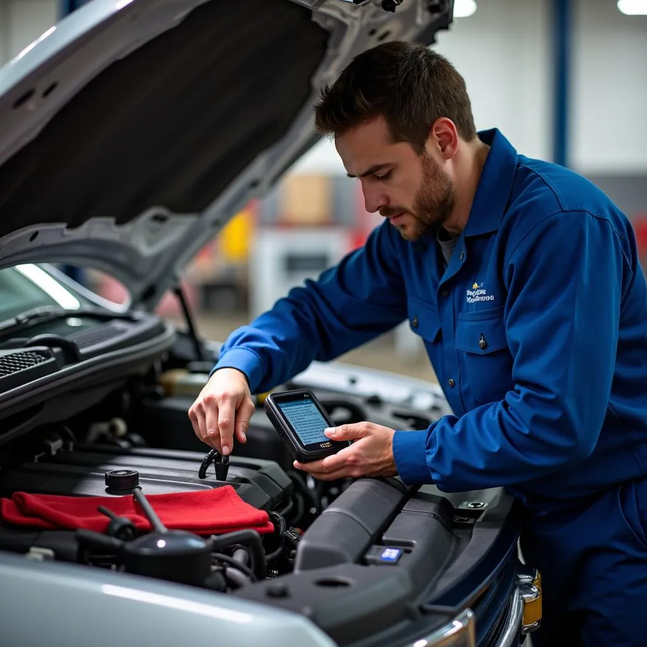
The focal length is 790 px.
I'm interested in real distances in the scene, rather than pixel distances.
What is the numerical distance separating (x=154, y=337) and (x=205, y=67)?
2.44ft

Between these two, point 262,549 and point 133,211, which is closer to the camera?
point 262,549

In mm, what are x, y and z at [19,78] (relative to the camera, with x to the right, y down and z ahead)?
(-469, -378, 1223)

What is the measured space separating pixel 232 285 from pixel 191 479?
7.67 m

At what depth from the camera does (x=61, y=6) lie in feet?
15.1

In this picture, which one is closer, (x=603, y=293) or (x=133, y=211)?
(x=603, y=293)

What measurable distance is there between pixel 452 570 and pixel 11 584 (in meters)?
0.65

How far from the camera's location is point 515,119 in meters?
7.76

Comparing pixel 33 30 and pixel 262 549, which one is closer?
pixel 262 549

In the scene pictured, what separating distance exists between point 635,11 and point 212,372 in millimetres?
6774

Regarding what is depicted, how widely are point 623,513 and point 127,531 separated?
903 millimetres

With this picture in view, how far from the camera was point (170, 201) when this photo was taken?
2.18 meters

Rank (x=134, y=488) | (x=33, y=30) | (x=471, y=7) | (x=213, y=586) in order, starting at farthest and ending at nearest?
1. (x=33, y=30)
2. (x=471, y=7)
3. (x=134, y=488)
4. (x=213, y=586)

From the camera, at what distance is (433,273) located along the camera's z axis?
65.7 inches

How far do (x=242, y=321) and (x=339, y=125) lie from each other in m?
7.74

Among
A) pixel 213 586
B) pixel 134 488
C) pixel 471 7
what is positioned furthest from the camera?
pixel 471 7

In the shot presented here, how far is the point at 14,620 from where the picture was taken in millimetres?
1082

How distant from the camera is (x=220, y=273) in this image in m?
9.11

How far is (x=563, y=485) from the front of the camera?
1.49m

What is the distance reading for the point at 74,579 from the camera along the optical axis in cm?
106

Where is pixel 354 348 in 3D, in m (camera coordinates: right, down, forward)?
(0.08, 0.06, 1.97)

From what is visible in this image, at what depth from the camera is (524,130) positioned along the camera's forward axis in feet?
25.4

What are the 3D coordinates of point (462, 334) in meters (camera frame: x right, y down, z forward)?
(0.27, 0.02, 1.54)
